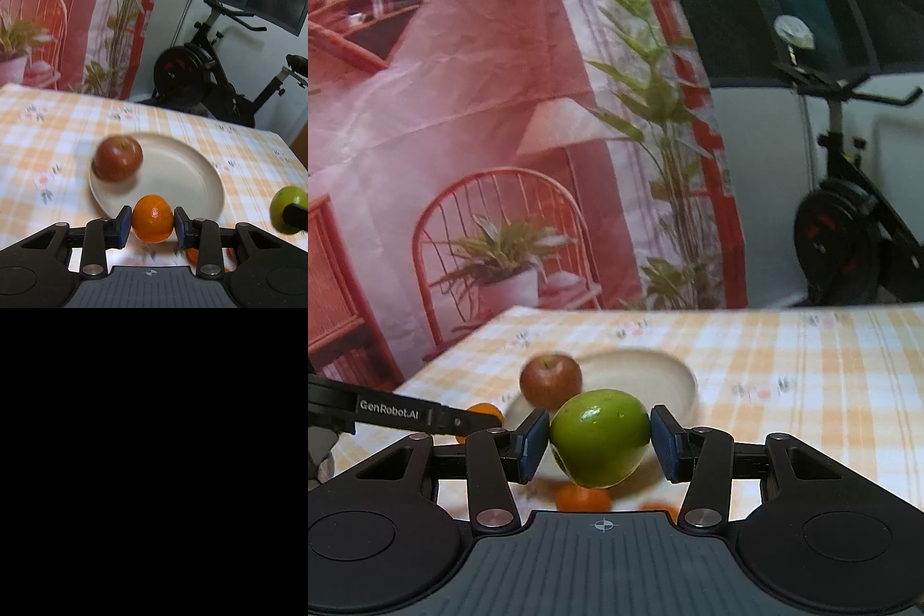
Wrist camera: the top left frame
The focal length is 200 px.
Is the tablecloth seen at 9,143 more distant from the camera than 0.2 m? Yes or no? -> Yes
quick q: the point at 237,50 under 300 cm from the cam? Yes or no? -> Yes
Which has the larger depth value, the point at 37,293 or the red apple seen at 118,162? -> red apple seen at 118,162
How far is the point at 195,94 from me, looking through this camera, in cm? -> 133.2
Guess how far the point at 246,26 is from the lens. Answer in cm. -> 108.7
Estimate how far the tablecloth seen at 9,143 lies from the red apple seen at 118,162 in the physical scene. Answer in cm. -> 20.6
